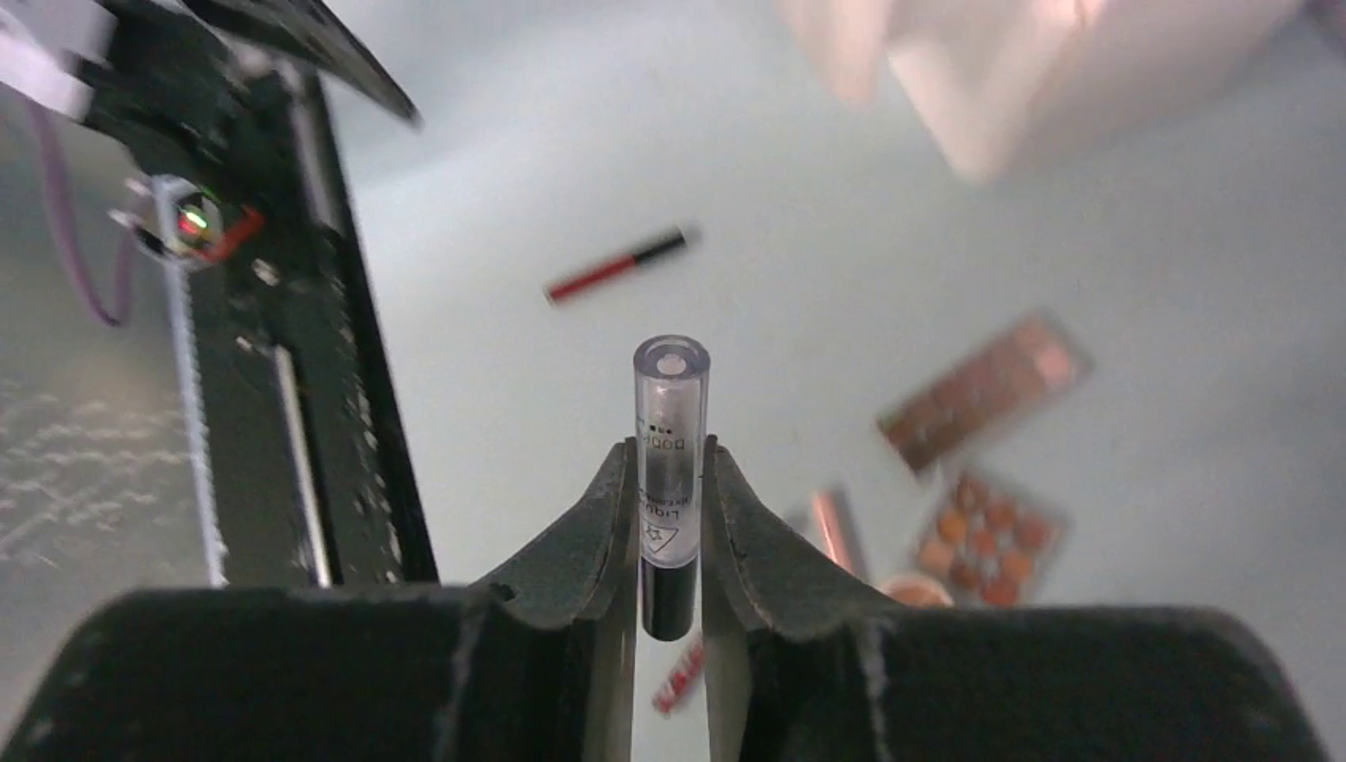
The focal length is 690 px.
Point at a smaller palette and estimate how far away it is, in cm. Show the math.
Location: (992, 535)
Edges: (934, 517), (1041, 575)
Apparent size = √((1041 − 934)² + (575 − 517)²) = 122 px
True size ≈ 6.9 cm
Depth = focal length × true size / apparent size = 690 × 6.9 / 122 = 39.0 cm
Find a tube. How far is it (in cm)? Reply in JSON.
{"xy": [670, 356], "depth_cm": 13.0}
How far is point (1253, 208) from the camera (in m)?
0.451
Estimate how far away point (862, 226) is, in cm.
47.5
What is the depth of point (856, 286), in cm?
46.4
